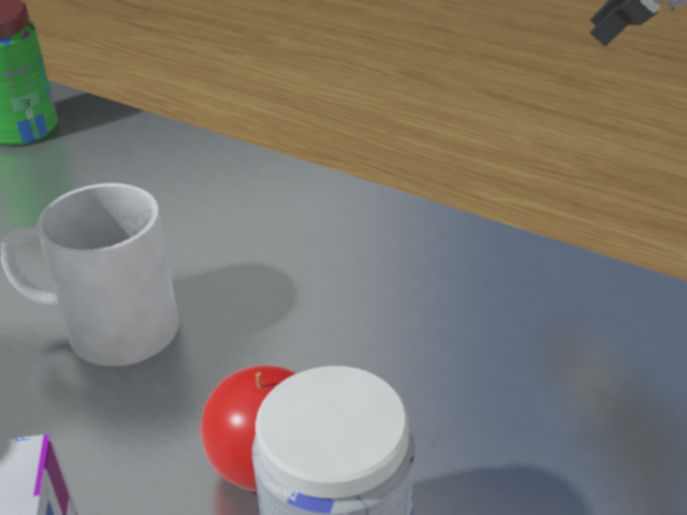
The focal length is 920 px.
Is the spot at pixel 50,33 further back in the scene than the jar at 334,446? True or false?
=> True
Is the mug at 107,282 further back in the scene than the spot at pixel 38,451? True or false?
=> True
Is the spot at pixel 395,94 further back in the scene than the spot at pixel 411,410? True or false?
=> True
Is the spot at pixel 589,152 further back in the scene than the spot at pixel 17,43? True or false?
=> True
